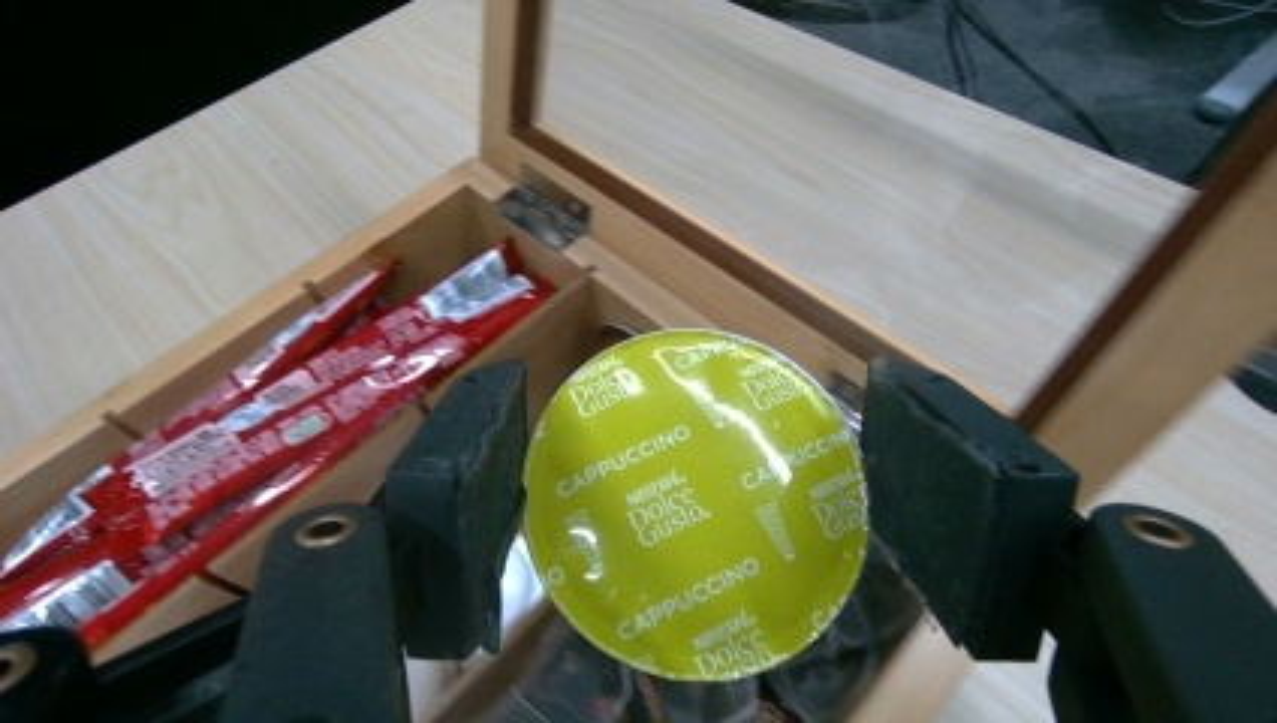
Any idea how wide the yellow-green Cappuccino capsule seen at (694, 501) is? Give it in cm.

4.5 cm

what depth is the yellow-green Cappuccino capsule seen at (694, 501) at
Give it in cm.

8.4 cm

